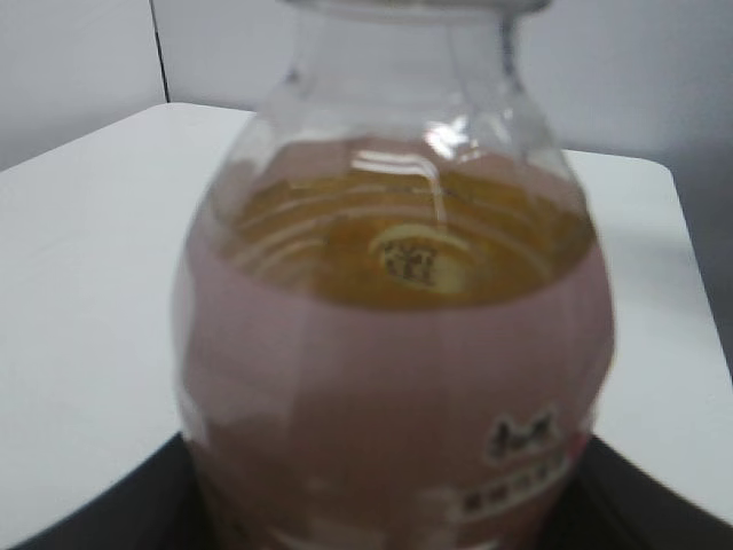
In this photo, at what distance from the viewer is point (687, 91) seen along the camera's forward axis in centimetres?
43.4

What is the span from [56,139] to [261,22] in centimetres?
21.1

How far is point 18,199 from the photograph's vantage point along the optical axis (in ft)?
1.268

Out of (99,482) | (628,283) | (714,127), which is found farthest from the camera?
(714,127)

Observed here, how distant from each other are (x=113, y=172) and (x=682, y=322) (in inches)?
15.38

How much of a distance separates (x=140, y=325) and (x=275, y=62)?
0.329m

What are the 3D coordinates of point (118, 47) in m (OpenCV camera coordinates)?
(-0.239, -0.201, 0.538)

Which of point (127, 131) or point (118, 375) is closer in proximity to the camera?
point (118, 375)

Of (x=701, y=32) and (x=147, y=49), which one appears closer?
(x=701, y=32)

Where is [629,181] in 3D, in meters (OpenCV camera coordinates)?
(0.201, -0.060, 0.439)

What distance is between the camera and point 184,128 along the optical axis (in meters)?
0.506

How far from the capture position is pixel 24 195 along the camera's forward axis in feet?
1.285

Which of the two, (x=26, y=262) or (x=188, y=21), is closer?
(x=26, y=262)

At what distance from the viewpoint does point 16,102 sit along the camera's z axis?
0.466 meters

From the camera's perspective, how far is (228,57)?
54.6cm

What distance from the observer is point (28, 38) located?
459mm

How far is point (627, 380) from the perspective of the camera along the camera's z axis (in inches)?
10.06

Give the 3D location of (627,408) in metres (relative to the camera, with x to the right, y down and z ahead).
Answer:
(0.109, 0.063, 0.241)

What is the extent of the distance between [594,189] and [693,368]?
0.191 metres

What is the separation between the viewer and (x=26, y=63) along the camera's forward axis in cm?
46.4

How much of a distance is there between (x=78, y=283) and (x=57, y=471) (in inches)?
4.92

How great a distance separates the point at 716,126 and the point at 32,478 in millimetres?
490

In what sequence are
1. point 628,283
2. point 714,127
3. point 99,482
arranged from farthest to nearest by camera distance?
point 714,127, point 628,283, point 99,482
